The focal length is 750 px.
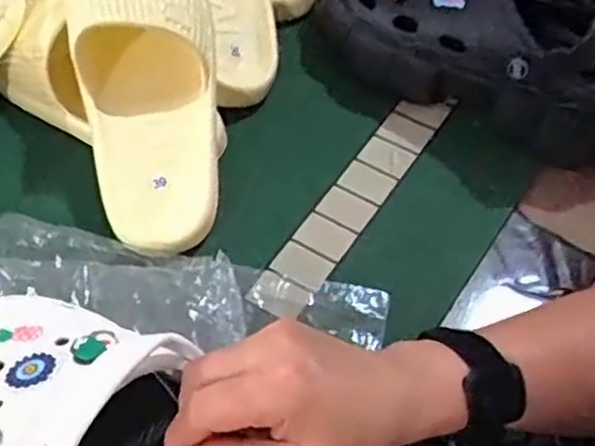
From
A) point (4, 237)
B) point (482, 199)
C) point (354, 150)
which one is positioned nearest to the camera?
point (4, 237)

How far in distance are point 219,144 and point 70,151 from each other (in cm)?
12.0

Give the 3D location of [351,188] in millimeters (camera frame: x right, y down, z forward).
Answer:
(40, -25, 582)

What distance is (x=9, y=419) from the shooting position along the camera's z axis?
358 millimetres

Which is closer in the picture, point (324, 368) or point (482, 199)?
point (324, 368)

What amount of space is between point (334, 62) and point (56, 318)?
0.33m

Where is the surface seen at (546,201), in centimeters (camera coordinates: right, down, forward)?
(18.8, -1.5, 58.7)

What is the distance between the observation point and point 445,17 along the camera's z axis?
1.913ft

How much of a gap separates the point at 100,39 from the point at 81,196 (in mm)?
113

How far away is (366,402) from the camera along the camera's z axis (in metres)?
0.35

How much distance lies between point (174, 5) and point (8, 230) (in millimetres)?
198

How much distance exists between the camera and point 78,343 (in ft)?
1.30

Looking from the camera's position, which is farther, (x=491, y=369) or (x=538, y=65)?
(x=538, y=65)

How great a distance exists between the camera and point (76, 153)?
0.58 metres

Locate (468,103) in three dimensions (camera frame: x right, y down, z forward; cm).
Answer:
(13.0, -8.9, 59.7)

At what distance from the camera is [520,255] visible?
22.00 inches

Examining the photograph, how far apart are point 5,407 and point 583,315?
32.7cm

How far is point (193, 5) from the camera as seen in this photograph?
56.5cm

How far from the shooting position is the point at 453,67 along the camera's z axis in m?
0.59

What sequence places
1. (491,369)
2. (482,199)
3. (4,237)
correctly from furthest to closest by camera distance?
1. (482,199)
2. (4,237)
3. (491,369)

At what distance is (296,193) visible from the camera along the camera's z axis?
67.3 cm

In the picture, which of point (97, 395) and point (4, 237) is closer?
point (97, 395)

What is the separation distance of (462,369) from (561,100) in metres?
0.26
